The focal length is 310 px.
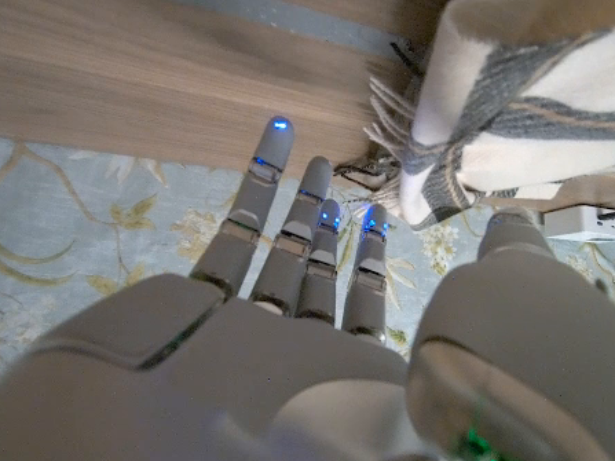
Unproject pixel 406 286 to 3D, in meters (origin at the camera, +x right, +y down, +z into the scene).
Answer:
(0.156, 0.082, 0.459)

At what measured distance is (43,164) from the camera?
0.40 meters

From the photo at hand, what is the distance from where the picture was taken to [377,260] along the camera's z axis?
0.438ft

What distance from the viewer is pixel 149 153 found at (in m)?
0.40

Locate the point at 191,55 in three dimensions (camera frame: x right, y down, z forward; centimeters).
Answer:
(-7.6, -10.8, 22.3)

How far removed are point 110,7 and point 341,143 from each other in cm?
19.8

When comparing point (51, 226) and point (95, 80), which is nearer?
point (95, 80)

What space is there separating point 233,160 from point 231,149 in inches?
1.35

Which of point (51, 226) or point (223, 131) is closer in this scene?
point (223, 131)

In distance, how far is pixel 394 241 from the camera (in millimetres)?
468

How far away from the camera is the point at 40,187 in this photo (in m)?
0.40

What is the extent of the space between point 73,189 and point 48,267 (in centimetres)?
8.8

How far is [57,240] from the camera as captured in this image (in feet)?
1.28

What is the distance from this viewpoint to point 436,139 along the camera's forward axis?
0.487ft

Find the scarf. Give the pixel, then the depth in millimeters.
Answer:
(571, 91), 132 millimeters

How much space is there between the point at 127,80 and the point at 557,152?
0.32m

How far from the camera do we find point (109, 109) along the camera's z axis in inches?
12.06

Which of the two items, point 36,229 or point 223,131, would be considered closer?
point 223,131
